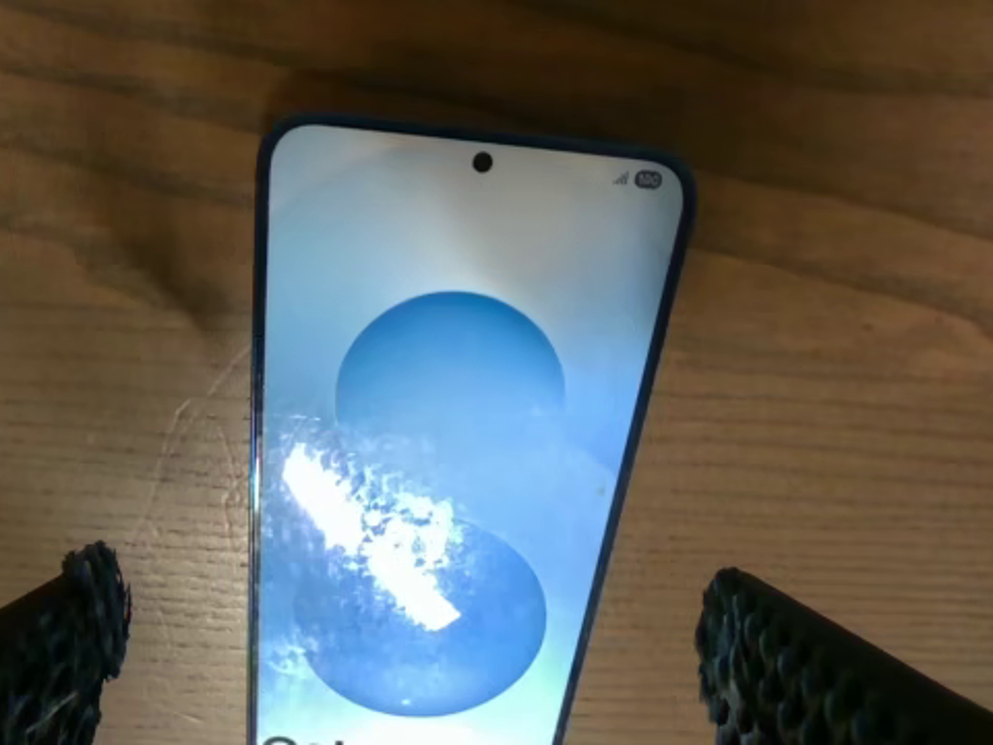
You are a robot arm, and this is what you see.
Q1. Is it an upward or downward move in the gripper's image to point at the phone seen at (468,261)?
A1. up

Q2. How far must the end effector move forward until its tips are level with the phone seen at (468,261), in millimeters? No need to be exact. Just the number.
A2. 44

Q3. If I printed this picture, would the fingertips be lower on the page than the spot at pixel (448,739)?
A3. no

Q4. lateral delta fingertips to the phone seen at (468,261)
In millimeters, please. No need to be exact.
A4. right: 11

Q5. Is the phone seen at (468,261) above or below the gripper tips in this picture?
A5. above

